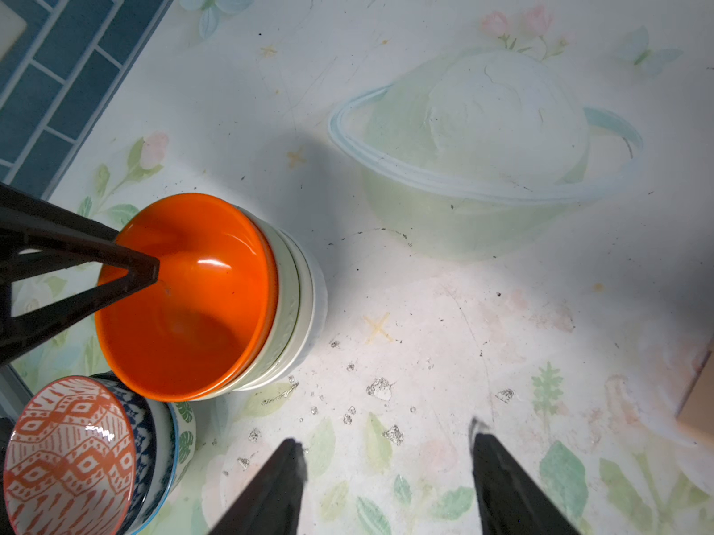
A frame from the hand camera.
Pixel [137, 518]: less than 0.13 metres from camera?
no
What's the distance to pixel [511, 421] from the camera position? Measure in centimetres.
That's 22.2 centimetres.
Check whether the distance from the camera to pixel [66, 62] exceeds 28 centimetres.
yes
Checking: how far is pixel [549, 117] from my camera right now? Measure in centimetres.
Roughly 25.6 centimetres.
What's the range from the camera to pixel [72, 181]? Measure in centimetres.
41.8 centimetres from the camera.
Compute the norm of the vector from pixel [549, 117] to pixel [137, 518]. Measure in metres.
I'd say 0.434 metres.
